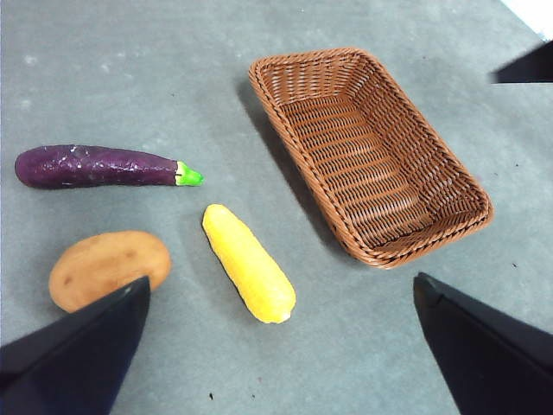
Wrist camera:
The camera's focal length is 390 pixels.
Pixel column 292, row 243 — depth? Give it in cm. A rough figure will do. around 43 cm
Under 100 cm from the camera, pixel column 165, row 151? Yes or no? yes
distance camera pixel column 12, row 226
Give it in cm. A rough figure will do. around 36 cm
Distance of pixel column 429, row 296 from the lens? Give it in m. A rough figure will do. around 0.12 m
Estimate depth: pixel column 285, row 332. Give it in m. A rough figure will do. around 0.37 m
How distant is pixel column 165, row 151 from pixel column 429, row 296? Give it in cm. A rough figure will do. around 39 cm
